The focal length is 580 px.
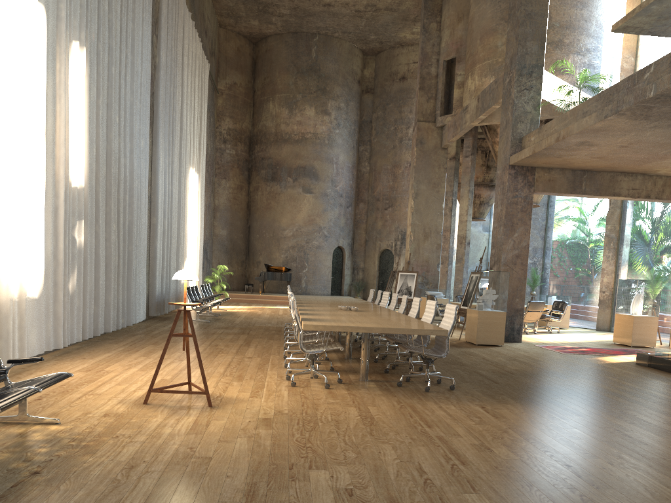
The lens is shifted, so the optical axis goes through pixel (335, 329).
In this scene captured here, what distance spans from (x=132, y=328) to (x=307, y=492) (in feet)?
30.6

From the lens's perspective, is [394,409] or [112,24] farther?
[112,24]

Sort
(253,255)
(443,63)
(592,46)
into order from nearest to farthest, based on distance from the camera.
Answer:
(592,46)
(443,63)
(253,255)

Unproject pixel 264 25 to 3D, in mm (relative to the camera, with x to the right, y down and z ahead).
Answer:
(-2979, -12749, 24130)

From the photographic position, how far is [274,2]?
22036 millimetres

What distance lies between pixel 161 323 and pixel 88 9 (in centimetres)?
655

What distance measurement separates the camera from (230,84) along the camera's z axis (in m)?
25.1

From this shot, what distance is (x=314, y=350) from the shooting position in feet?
21.6

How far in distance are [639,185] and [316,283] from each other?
1518 cm

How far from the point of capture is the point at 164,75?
13.9 metres

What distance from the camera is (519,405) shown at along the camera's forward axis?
624cm

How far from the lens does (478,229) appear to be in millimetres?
28097

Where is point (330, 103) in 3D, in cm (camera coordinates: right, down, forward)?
(-21, -990, 2519)

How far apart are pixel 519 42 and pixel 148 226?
9201 mm

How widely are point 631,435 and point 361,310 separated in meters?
4.82

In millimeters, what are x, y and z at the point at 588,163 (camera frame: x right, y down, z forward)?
(5207, -3422, 11870)

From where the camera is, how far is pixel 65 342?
27.0ft

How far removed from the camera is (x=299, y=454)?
13.6 feet

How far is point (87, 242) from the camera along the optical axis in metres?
8.94

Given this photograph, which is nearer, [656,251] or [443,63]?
[443,63]

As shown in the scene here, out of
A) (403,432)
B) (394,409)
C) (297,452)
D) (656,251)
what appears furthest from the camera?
(656,251)

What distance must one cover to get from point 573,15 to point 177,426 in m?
15.5

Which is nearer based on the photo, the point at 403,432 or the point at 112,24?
the point at 403,432
